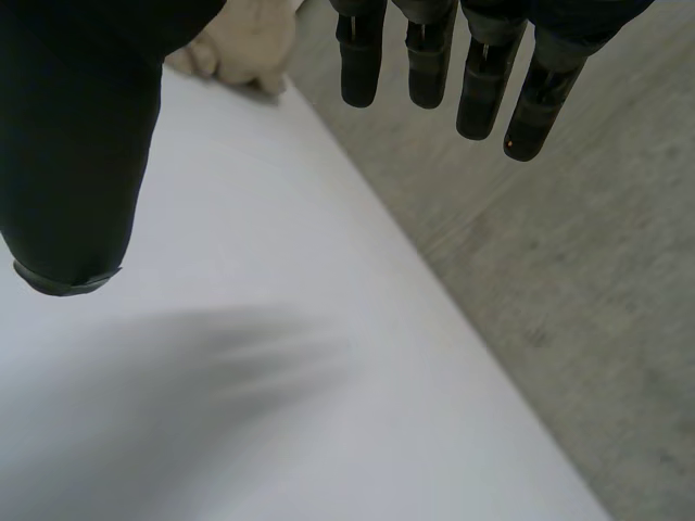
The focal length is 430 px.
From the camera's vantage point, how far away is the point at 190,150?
1.337 feet

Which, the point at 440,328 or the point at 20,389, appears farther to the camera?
the point at 440,328

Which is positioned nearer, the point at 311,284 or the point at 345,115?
the point at 311,284

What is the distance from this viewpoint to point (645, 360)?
551 millimetres

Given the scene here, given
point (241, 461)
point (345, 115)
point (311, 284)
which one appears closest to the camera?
point (241, 461)

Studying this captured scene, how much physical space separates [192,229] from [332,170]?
381 mm

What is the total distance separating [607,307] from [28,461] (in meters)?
0.632

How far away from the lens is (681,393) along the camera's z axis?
1.740 feet

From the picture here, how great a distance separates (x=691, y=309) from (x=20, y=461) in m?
0.666

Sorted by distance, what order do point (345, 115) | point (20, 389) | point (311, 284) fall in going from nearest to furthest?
point (20, 389) → point (311, 284) → point (345, 115)

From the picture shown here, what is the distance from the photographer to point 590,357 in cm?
58.6

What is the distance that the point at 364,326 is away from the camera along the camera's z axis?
425 mm

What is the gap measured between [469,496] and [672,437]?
0.351 meters

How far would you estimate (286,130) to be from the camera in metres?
0.645

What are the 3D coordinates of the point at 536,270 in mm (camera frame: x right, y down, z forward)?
(284, 20, 627)

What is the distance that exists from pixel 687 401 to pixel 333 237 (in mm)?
484

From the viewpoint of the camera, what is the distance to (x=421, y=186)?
0.731 meters

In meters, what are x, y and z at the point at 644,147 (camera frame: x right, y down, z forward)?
(0.397, -0.145, 0.558)

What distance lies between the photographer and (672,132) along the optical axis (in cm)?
54.3

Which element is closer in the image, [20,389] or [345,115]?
[20,389]

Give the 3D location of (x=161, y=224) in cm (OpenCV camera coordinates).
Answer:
(-13.4, -2.4, 31.3)

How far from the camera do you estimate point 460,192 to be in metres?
0.694

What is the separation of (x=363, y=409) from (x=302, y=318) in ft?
0.289
